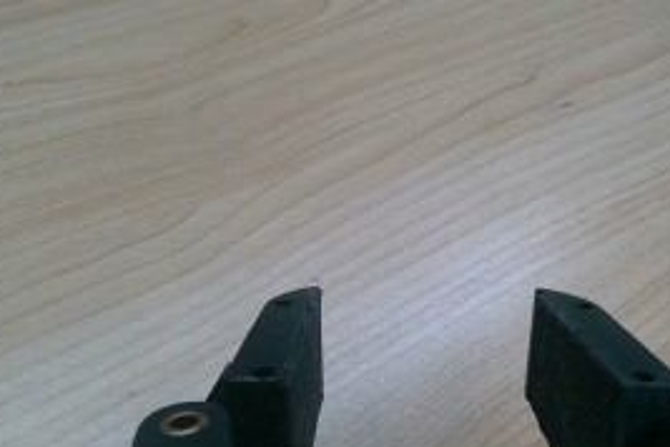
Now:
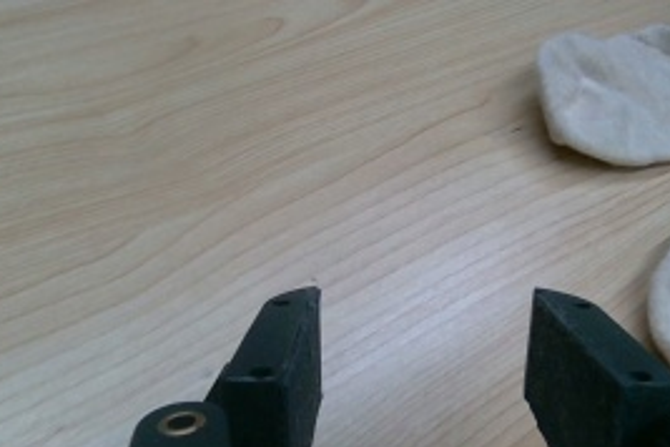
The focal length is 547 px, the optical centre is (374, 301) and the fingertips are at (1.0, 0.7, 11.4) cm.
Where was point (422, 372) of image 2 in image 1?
[478, 343]
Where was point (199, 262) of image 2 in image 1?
[256, 236]
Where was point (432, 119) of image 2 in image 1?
[480, 95]
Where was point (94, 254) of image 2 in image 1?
[154, 229]
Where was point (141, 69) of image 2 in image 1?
[192, 50]
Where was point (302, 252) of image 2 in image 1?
[356, 226]
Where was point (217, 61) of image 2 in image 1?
[265, 41]
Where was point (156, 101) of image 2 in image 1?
[208, 81]
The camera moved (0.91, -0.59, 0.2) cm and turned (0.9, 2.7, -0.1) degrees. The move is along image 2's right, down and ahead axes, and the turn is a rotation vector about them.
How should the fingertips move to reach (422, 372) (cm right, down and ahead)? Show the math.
In image 1: (478, 343)
Lens distortion: small
With the camera's turn undone = (478, 343) rotated by (-0.9, -2.7, 0.1) degrees = (452, 351)
Shift in x = 452 - 422 = 30 px
Pixels from centre = 452 - 374 = 78 px
Depth = (focal length * move right - pixels from centre * move ahead) / shift = (547 * 0.91 - 78 * 0.2) / 30 = (497.77 - 15.6) / 30 = 482.17 / 30 = 16.1 cm
Right of the camera = (x - centre x) * depth / focal length = (422 - 374) * 16.1 / 547 = 1.4 cm
Down from the camera = (y - centre y) * depth / focal length = (372 - 301) * 16.1 / 547 = 2.1 cm
Offset = (right, down, depth) - fingertips = (1.4, 2.1, 16.1) - (1.0, 0.7, 11.4) = (0.4, 1.4, 4.7) cm
Between the fingers? no
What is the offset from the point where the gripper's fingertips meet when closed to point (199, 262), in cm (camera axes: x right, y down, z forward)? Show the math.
In image 1: (256, 236)
Lens distortion: small
With the camera's turn undone = (256, 236) rotated by (-0.9, -2.7, 0.1) degrees = (229, 244)
Shift in x = 229 - 199 = 30 px
Pixels from centre = 229 - 374 = -145 px
Depth = (focal length * move right - pixels from centre * move ahead) / shift = (547 * 0.91 - (-145) * 0.2) / 30 = (497.77 - (-29)) / 30 = 526.77 / 30 = 17.6 cm
Right of the camera = (x - centre x) * depth / focal length = (199 - 374) * 17.6 / 547 = -5.6 cm
Down from the camera = (y - centre y) * depth / focal length = (262 - 301) * 17.6 / 547 = -1.3 cm
Offset = (right, down, depth) - fingertips = (-5.6, -1.3, 17.6) - (1.0, 0.7, 11.4) = (-6.6, -2.0, 6.2) cm
Between the fingers? no
